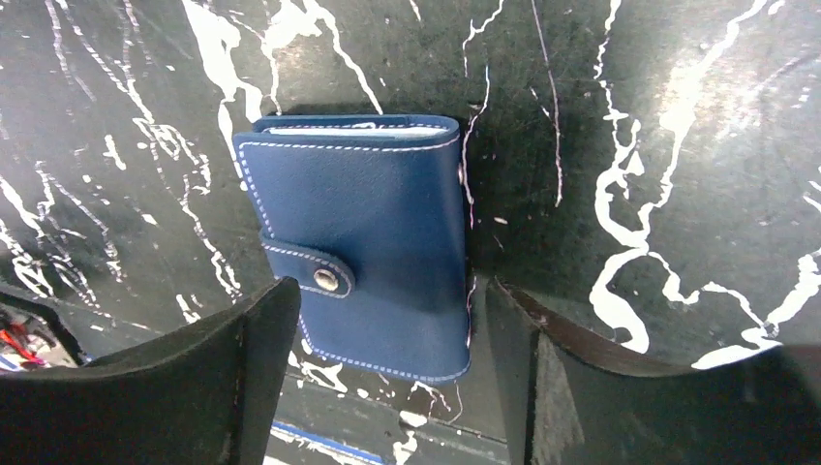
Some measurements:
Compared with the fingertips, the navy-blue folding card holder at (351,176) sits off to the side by 1.0 cm to the left.
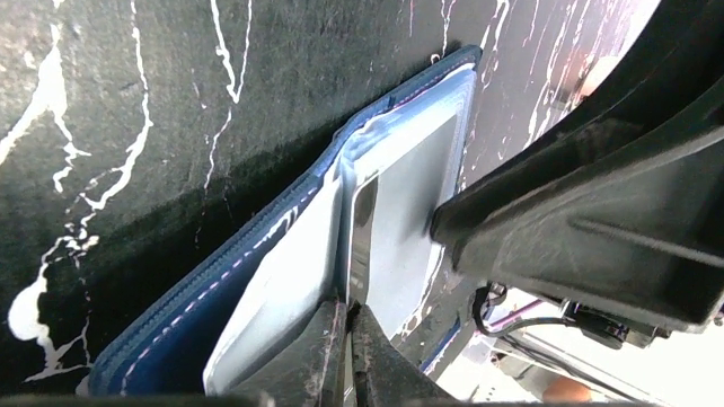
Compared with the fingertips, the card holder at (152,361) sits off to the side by 3.1 cm to the left.
